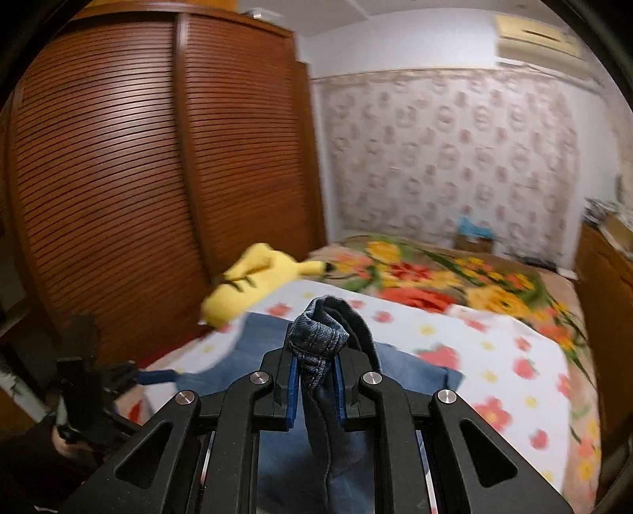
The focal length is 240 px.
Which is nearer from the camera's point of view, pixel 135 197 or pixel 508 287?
pixel 135 197

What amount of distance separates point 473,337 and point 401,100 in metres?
1.919

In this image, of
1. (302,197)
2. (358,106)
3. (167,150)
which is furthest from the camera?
(358,106)

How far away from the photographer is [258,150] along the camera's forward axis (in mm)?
1029

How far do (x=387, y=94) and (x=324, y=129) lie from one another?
67.6cm

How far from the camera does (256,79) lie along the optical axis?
34.87 inches

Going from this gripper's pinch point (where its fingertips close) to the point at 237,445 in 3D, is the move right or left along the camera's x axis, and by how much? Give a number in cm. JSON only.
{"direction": "left", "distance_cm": 2.0}

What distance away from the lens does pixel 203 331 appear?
3.268 ft

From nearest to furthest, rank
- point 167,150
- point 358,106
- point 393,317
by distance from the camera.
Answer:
point 393,317 → point 167,150 → point 358,106

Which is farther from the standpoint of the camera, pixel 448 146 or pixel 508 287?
pixel 448 146

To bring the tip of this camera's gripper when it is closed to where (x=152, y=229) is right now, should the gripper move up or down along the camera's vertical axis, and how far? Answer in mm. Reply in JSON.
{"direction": "up", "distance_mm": 201}

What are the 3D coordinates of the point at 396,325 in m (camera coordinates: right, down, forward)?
(0.185, 0.109, 0.512)

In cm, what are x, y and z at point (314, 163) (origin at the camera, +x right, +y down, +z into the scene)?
(1.8, -66.8, 138.2)

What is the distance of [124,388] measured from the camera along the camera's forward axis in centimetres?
17.4

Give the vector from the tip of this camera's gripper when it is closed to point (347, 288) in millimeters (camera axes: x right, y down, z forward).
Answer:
(167, 27, 1018)

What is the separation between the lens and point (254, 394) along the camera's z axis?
7.0 cm

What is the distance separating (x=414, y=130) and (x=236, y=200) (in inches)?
60.37

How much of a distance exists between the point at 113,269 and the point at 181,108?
629 millimetres

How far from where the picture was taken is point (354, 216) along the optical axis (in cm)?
225.2

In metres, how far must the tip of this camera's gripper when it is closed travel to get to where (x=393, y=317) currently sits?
0.450

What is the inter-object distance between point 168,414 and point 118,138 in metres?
0.929

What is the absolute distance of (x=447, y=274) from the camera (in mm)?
1206

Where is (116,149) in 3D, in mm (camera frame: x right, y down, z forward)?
(-652, -421, 563)

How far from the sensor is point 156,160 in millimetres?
700

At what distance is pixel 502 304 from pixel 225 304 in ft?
3.811

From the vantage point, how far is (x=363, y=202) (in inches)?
84.31
